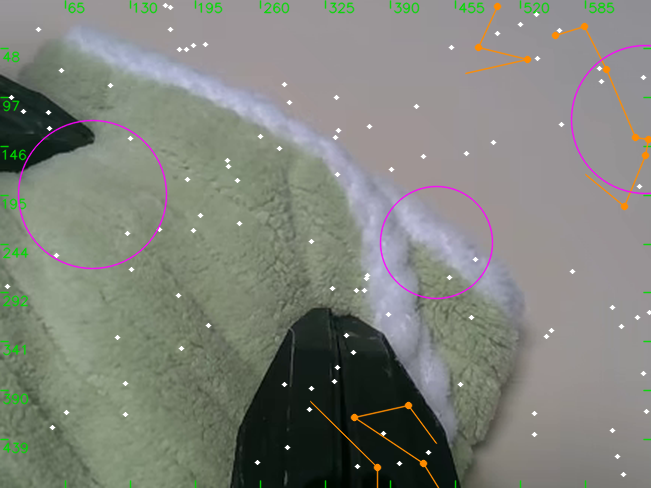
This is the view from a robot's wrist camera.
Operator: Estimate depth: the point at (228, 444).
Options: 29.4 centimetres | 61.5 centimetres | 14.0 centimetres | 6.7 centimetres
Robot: 14.0 centimetres
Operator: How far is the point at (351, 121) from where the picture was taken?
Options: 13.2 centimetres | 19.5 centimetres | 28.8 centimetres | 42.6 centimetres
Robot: 19.5 centimetres
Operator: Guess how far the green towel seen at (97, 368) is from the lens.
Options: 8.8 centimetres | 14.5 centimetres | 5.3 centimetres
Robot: 14.5 centimetres
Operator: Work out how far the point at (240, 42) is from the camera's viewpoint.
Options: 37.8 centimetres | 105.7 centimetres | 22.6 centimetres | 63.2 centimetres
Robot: 22.6 centimetres
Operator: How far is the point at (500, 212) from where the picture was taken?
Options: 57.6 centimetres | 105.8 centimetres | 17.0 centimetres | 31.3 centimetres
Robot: 17.0 centimetres
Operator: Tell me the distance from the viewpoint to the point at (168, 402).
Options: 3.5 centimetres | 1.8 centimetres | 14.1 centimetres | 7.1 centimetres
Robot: 14.1 centimetres
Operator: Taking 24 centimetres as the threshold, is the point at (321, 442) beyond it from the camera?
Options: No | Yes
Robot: No
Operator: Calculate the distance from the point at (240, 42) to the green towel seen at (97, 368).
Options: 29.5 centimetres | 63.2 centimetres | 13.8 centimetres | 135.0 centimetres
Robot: 13.8 centimetres
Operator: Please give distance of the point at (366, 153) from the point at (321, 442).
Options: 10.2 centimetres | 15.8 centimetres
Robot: 10.2 centimetres
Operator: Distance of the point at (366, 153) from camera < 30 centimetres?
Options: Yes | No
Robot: Yes
